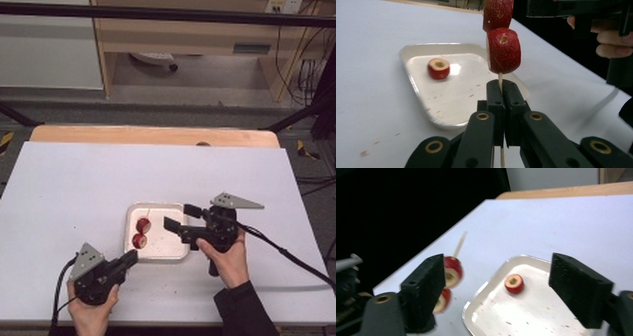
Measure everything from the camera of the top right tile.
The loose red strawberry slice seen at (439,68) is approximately 26 mm in width.
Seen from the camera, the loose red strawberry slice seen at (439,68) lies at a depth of 194 mm.
